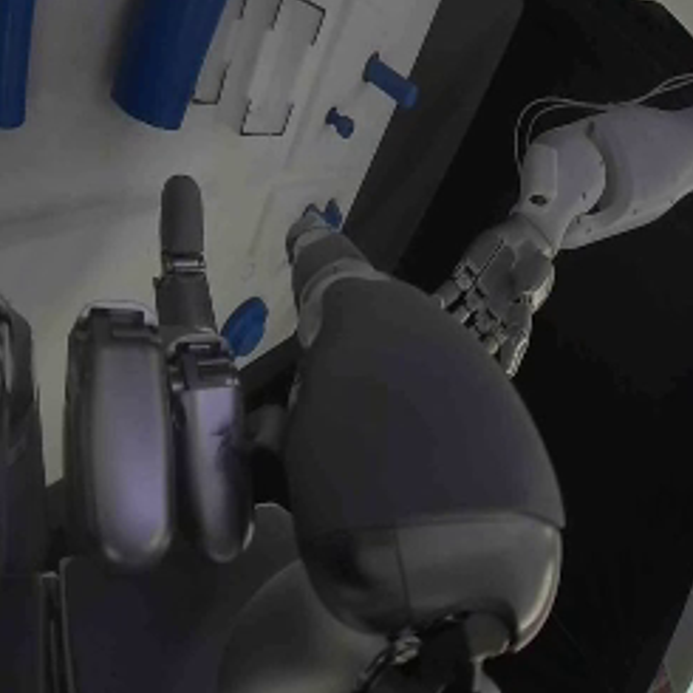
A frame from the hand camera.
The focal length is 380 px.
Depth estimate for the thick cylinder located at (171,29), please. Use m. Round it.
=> 0.11
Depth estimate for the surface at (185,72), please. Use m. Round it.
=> 0.12
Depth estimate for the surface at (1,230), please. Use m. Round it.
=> 0.11
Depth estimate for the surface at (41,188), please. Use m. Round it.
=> 0.12
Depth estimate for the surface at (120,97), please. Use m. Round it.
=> 0.11
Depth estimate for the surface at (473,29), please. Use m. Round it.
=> 0.43
